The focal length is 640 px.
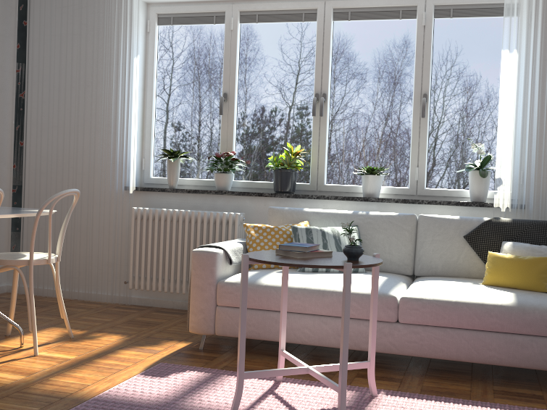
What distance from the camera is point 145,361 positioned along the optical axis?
3.54 metres

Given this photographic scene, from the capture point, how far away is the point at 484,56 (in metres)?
4.56

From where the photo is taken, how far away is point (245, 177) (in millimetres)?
5151

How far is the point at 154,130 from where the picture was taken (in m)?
5.40

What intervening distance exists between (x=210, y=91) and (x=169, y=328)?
196cm

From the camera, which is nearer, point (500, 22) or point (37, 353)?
point (37, 353)

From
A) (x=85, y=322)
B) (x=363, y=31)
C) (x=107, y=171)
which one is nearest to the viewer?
(x=85, y=322)

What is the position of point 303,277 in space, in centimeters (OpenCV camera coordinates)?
(18, 42, 376)

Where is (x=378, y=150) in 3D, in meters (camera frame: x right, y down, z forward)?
(0.79, -0.41, 4.81)

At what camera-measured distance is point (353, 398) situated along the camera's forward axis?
299 cm

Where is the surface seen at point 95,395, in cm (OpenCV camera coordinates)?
(-81, 86, 297)

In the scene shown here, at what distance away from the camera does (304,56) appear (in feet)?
16.3

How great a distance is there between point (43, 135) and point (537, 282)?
3933 mm

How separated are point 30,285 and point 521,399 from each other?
2.67 m

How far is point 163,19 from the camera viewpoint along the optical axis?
534 centimetres

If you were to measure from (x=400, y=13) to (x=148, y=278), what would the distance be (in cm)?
273

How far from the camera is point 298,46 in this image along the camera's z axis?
4994 mm

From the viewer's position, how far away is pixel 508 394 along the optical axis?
10.3 ft

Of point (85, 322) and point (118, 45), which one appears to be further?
point (118, 45)

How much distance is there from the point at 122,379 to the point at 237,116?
2.54 m

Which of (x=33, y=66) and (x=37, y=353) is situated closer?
(x=37, y=353)

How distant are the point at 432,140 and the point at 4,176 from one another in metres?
3.50

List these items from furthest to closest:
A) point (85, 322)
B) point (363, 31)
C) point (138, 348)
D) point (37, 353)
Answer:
point (363, 31)
point (85, 322)
point (138, 348)
point (37, 353)
